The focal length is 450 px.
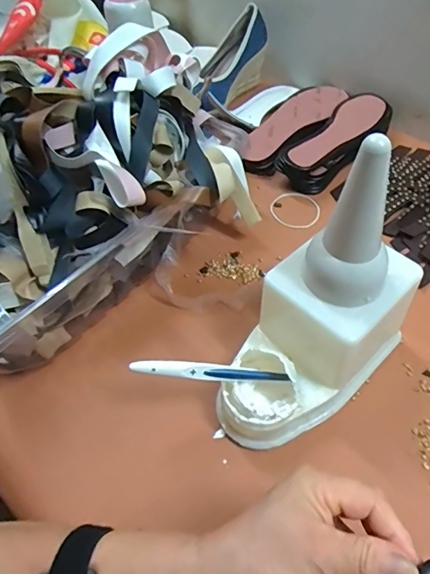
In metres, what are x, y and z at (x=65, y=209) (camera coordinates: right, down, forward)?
(-0.141, -0.074, 0.433)

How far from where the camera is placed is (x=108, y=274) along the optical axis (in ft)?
1.566

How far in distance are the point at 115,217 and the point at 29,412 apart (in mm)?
198

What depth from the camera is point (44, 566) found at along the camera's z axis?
0.272m

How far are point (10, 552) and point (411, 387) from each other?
34.9cm

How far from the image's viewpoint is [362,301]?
0.362m

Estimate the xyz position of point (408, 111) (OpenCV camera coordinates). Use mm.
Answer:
(300, -271, 667)

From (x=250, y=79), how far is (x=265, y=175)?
0.763 ft

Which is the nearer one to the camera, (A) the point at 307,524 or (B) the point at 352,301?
(A) the point at 307,524

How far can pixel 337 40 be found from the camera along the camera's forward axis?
2.238 ft

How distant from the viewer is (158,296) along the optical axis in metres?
0.508

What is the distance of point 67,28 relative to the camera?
0.693 m

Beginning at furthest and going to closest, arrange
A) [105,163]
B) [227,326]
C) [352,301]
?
[227,326] > [105,163] > [352,301]

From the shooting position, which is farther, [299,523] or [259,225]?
[259,225]

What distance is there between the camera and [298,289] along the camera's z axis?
38.2cm

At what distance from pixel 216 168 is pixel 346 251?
0.577ft

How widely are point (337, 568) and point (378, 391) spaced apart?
21.9cm

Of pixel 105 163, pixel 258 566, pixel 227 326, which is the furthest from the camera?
pixel 227 326

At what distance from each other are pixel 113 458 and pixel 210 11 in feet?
2.467

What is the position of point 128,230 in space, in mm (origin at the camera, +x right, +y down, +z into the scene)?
(-82, -54, 436)

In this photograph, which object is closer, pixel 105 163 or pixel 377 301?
pixel 377 301

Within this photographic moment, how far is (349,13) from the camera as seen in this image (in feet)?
2.114

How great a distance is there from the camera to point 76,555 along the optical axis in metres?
0.277
